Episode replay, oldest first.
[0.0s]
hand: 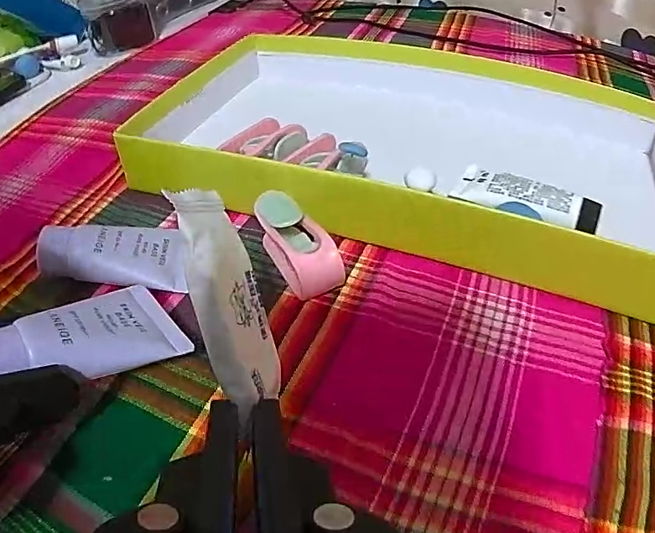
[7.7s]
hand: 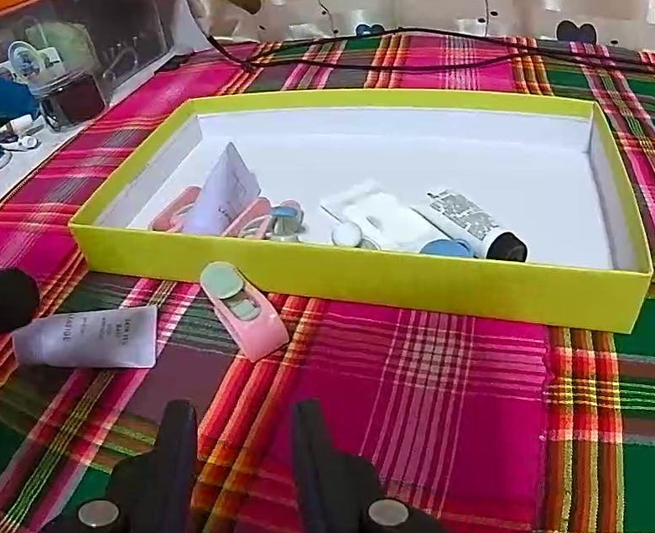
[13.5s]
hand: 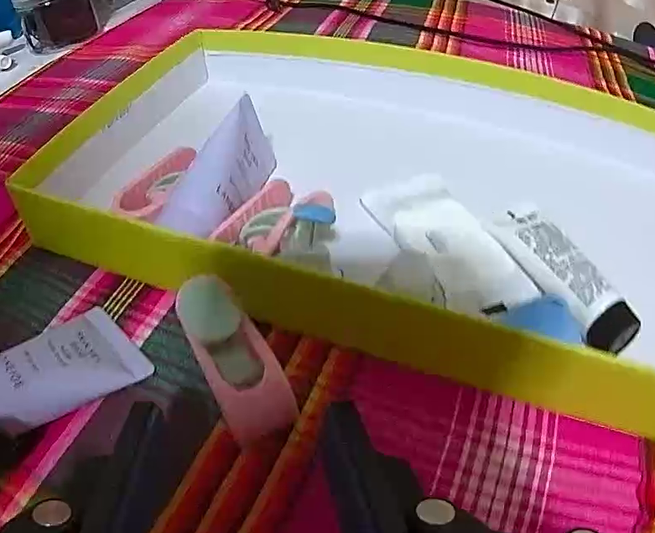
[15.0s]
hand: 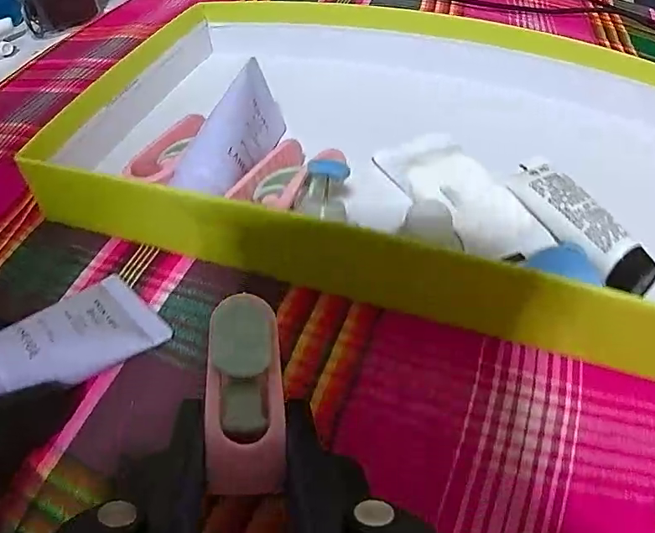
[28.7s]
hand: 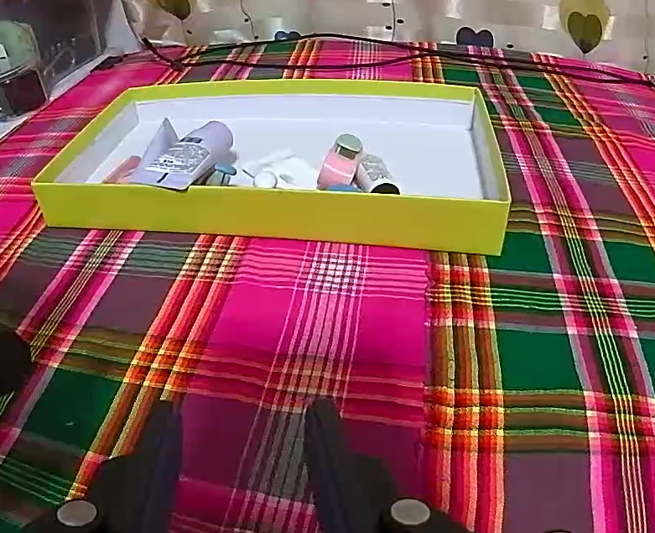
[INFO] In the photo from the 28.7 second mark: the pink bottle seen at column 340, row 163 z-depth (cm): 28.4
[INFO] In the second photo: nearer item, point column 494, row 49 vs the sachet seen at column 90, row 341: sachet seen at column 90, row 341
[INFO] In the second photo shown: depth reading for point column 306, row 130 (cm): 34.5
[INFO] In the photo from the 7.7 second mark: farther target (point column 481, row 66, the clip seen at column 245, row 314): point column 481, row 66
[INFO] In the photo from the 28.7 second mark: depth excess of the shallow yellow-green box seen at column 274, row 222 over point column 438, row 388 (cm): 7.0
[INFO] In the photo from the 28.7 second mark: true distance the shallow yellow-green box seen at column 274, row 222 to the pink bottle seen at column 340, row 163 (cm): 5.0
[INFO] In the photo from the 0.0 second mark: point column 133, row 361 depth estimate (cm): 15.4
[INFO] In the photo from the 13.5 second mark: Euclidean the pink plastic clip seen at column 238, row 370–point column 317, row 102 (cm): 17.3
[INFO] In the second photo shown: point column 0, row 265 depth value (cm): 29.7
